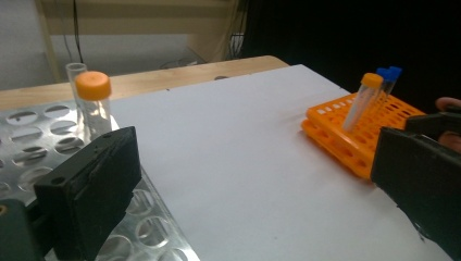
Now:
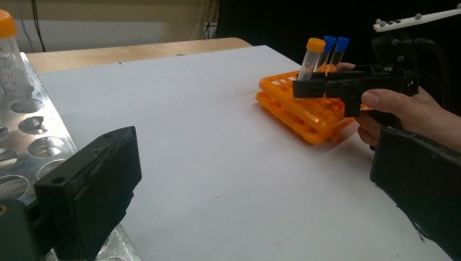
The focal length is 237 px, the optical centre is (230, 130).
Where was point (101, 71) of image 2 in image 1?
[152, 98]
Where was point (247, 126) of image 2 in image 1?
[294, 157]
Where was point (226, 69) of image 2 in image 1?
[267, 92]
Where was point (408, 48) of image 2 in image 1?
out of view
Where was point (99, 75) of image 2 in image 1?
[151, 103]
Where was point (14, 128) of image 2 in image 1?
hidden
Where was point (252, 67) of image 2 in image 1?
[292, 90]
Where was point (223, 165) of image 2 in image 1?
[277, 202]
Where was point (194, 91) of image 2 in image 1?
[239, 119]
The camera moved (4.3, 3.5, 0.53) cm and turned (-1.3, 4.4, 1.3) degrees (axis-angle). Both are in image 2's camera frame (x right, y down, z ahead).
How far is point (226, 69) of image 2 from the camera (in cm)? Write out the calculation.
Match in image 1: (267, 92)
Lens distortion: small
With the camera's turn undone = (267, 92) rotated by (1.3, -4.4, -1.3) degrees = (248, 86)
Shift in x = 248 - 226 = 22 px
Pixels from centre = 248 - 230 = 18 px
Depth = (focal length * move right - pixels from centre * move ahead) / shift = (237 * 4.3 - 18 * 0.53) / 22 = (1019.1 - 9.54) / 22 = 1009.56 / 22 = 45.9 cm
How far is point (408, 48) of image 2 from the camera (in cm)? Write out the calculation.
Match in image 1: out of view, so can't triangulate
Estimated depth: about 25.8 cm
